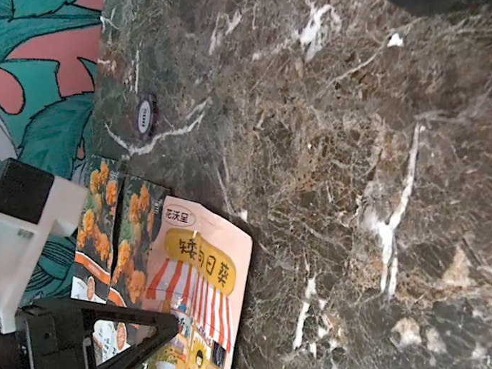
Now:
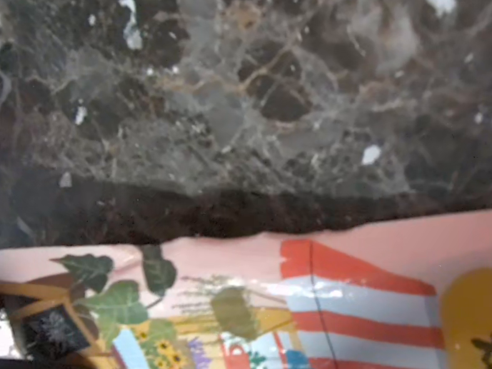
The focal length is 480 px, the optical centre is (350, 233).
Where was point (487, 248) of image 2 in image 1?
out of view
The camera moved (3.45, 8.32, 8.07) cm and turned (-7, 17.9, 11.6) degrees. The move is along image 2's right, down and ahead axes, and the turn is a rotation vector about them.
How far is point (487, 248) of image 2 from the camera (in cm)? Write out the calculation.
Match in image 1: out of view, so can't triangulate
Depth ~ 8.6 cm
